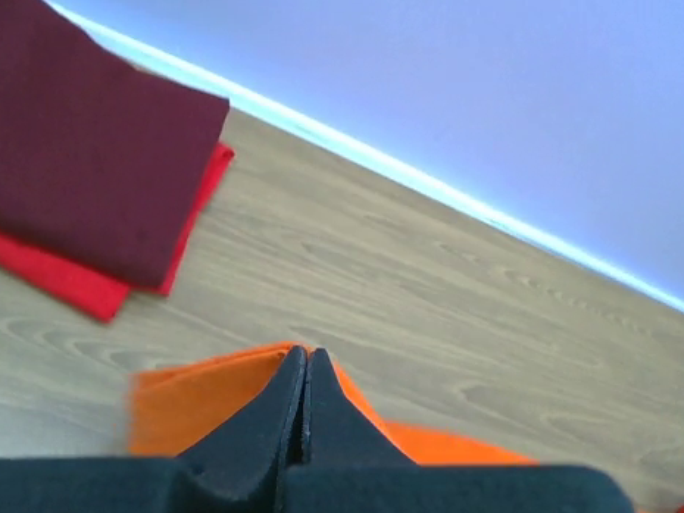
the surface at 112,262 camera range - 44 centimetres
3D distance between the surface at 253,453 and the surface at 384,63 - 58 centimetres
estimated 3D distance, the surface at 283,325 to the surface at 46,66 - 30 centimetres
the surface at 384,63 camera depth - 61 centimetres
